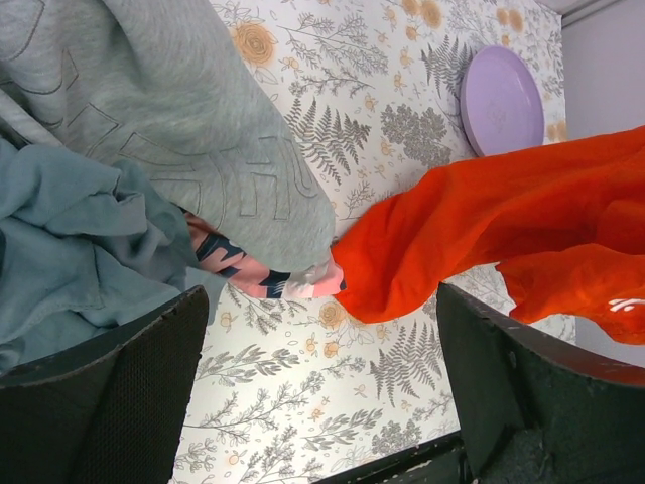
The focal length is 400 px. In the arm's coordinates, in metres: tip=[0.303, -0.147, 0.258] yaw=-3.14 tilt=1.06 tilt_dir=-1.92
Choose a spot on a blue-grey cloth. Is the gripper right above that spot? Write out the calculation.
Blue-grey cloth: at (71, 243)
Going straight down, the gripper lands at: (181, 286)
Offset right in the image: about -0.083 m
Offset up in the image: about 0.022 m
Image right, in the arm's axes = (cos(yaw), sin(yaw)) = (cos(-3.14), sin(-3.14)) = (-1.000, -0.002)
Image up, in the arm's axes = (-sin(yaw), cos(yaw)) = (0.002, -1.000)
Move = offset right * image right + offset up * image up = -0.083 * (-1.000, -0.002) + 0.022 * (0.002, -1.000) = (0.083, -0.022) m
Goal = tip + move = (0.303, -0.147) + (0.083, -0.022) = (0.386, -0.169) m
Length of the move = sqrt(0.083^2 + (-0.022)^2) = 0.086 m
Lined up (within 0.02 m)? 0.086 >= 0.02, so no
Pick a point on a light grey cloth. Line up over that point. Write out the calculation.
Light grey cloth: at (182, 112)
Going straight down, the gripper lands at: (181, 286)
Offset right in the image: about -0.026 m
Offset up in the image: about 0.119 m
Image right, in the arm's axes = (cos(yaw), sin(yaw)) = (cos(-3.14), sin(-3.14)) = (-1.000, -0.002)
Image up, in the arm's axes = (-sin(yaw), cos(yaw)) = (0.002, -1.000)
Move = offset right * image right + offset up * image up = -0.026 * (-1.000, -0.002) + 0.119 * (0.002, -1.000) = (0.026, -0.119) m
Goal = tip + move = (0.303, -0.147) + (0.026, -0.119) = (0.329, -0.266) m
Length of the move = sqrt(0.026^2 + (-0.119)^2) = 0.122 m
Lined up before moving (within 0.02 m)? 0.122 >= 0.02, so no
